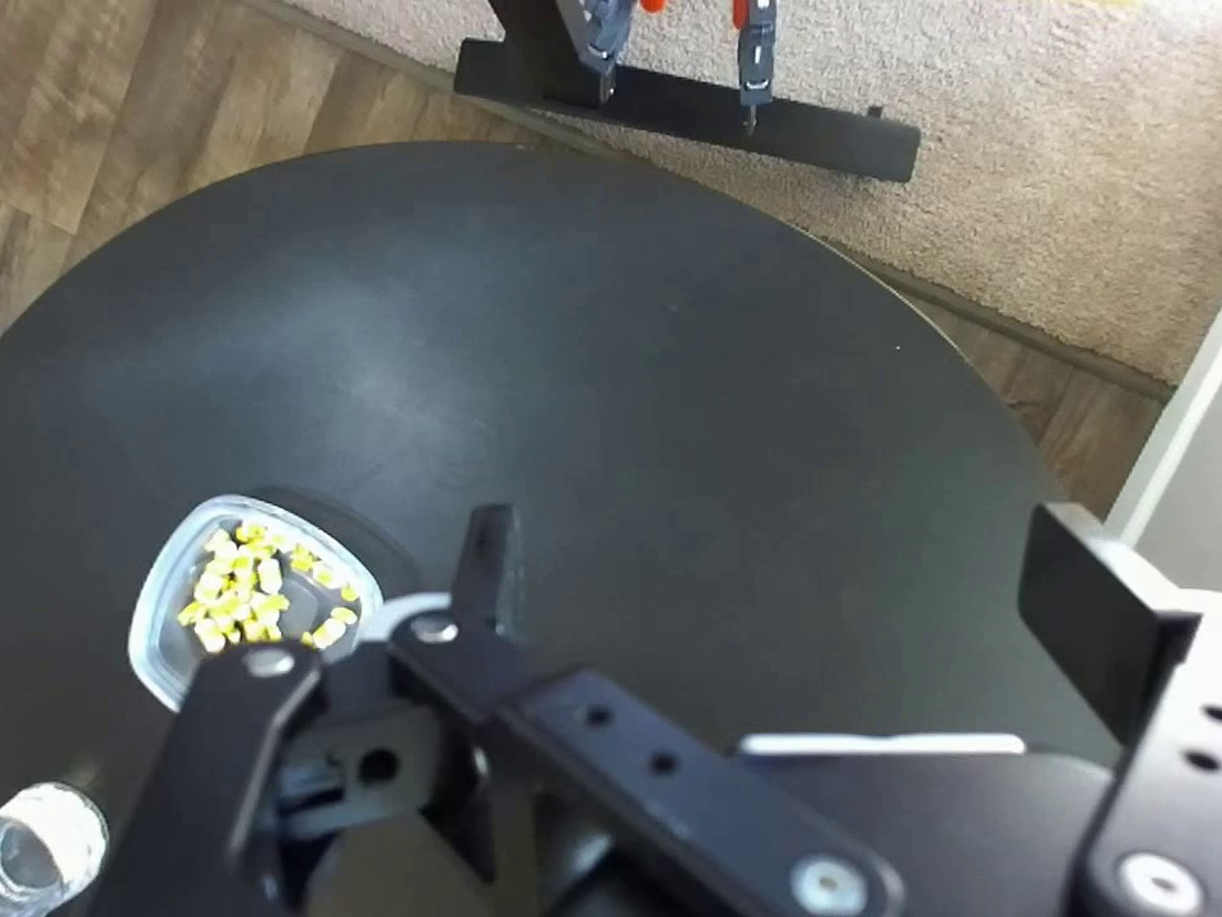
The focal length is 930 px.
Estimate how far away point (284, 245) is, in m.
0.741
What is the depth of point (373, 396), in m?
0.740
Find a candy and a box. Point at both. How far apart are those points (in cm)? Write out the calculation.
Candy: pixel (242, 585), depth ≈ 74.6 cm
Box: pixel (152, 632), depth ≈ 74.5 cm
Difference across the image ≈ 8.1 cm
Depth difference = 74.6 − 74.5 = 0.1 cm
Total distance = √(difference across the image² + depth difference²) = √(8.1² + 0.1²) = 8.1 cm
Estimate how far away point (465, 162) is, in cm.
71.8
